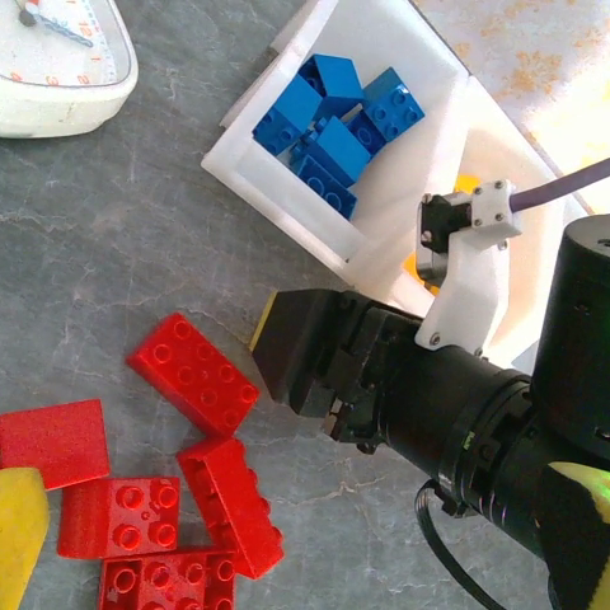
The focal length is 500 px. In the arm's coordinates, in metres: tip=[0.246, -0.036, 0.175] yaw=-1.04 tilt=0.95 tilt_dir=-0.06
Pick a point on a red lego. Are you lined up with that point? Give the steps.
Red lego: at (60, 439)
Going straight down, the gripper lands at: (83, 473)
Gap right in the image ≈ -0.009 m
Gap up in the image ≈ 0.014 m
Image right, in the arm's axes = (cos(yaw), sin(yaw)) = (cos(-1.04), sin(-1.04)) = (0.506, -0.862)
Image up, in the arm's axes = (-sin(yaw), cos(yaw)) = (0.862, 0.506)
Move = gap right × image right + gap up × image up = -0.009 × (0.506, -0.862) + 0.014 × (0.862, 0.506) = (0.008, 0.015) m
Target = tip + move = (0.246, -0.036) + (0.008, 0.015) = (0.254, -0.021) m
Distance to move = √(0.008² + 0.015²) = 0.017 m
Lined up (within 0.02 m)? 0.017 < 0.02, so yes
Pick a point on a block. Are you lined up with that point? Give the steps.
Block: at (234, 511)
Going straight down, the gripper lands at: (83, 473)
Gap right in the image ≈ 0.069 m
Gap up in the image ≈ -0.019 m
Image right, in the arm's axes = (cos(yaw), sin(yaw)) = (cos(-1.04), sin(-1.04)) = (0.506, -0.862)
Image up, in the arm's axes = (-sin(yaw), cos(yaw)) = (0.862, 0.506)
Move = gap right × image right + gap up × image up = 0.069 × (0.506, -0.862) + (-0.019) × (0.862, 0.506) = (0.019, -0.069) m
Target = tip + move = (0.246, -0.036) + (0.019, -0.069) = (0.265, -0.105) m
Distance to move = √(0.019² + (-0.069)²) = 0.072 m
Lined up (within 0.02 m)? 0.072 ≥ 0.02, so no
